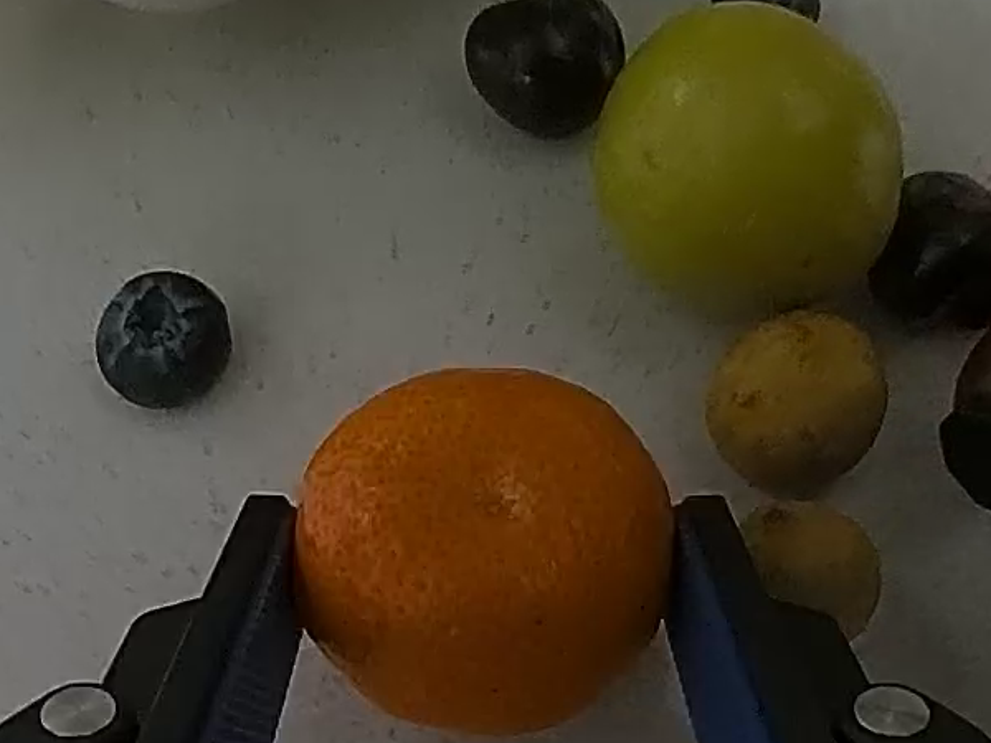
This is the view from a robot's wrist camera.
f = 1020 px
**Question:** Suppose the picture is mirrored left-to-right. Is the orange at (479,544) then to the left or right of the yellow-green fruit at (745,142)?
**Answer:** right

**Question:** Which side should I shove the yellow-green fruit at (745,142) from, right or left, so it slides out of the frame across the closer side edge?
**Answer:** left

